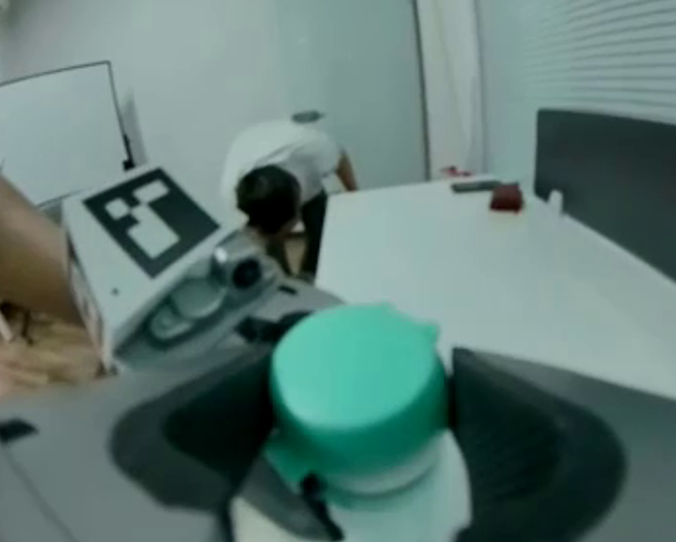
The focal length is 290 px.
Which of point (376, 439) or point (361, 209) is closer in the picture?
point (376, 439)

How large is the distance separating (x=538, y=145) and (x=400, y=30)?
151.3 centimetres

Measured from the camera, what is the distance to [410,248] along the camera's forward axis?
60.7cm

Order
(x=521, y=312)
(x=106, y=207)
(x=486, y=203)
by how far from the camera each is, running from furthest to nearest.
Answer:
(x=486, y=203) > (x=521, y=312) > (x=106, y=207)

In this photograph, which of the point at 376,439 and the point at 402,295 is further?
the point at 402,295

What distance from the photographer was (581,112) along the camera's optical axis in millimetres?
436

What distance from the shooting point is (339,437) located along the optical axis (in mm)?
80

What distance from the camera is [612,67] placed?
337 mm

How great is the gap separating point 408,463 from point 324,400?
35mm

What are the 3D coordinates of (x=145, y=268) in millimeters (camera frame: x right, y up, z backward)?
(-84, -2, -117)

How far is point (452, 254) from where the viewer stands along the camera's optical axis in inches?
22.12

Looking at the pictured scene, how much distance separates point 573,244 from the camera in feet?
1.63

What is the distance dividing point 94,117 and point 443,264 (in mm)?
2580

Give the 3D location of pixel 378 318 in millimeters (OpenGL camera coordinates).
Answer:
(14, -16, -100)

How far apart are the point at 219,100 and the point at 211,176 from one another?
25.47 inches

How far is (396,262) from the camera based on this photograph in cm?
57.1

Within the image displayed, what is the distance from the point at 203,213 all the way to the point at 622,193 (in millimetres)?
664

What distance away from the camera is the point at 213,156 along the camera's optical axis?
2.23 m

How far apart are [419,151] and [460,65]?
78.2 centimetres

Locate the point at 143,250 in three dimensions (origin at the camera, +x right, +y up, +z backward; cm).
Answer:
(-8.7, 0.6, -11.9)

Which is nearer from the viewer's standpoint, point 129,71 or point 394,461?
point 394,461

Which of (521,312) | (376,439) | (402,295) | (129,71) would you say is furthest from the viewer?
(129,71)

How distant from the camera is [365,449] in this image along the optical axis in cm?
8.0
